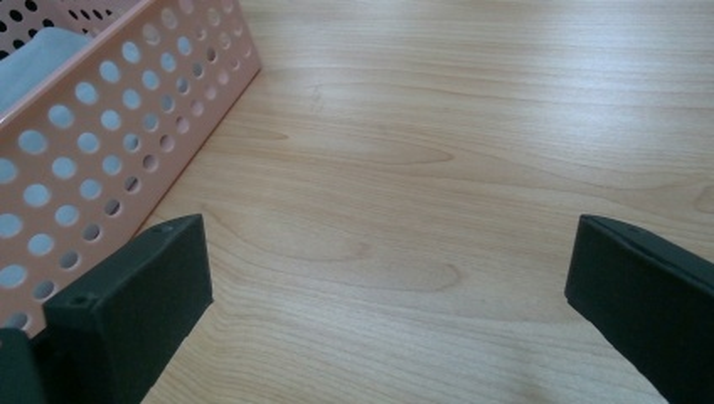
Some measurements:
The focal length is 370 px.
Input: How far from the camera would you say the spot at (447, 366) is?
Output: 5.2 in
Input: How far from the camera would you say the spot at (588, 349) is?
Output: 4.9 in
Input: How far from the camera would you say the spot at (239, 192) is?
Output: 8.0 in
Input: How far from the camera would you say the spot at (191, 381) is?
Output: 5.8 in
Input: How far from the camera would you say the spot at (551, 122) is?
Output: 7.4 in
